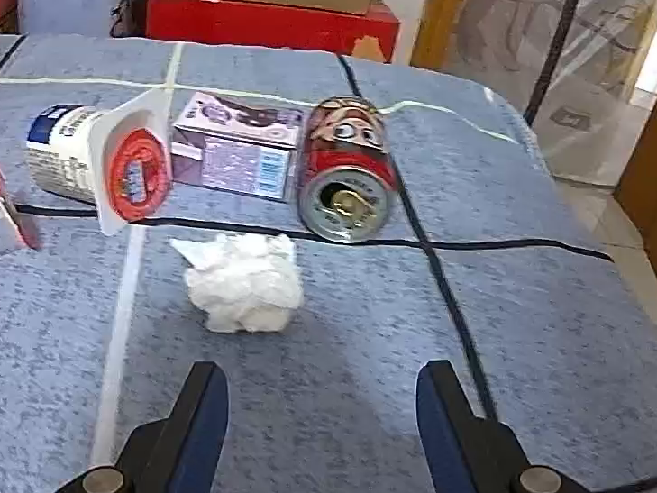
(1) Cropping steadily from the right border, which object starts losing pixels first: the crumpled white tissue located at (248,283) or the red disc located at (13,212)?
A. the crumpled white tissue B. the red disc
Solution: A.
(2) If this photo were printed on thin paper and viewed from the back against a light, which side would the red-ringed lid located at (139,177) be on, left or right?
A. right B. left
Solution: A.
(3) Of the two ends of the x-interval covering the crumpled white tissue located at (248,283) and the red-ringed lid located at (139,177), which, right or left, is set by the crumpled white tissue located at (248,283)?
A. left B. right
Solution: B.
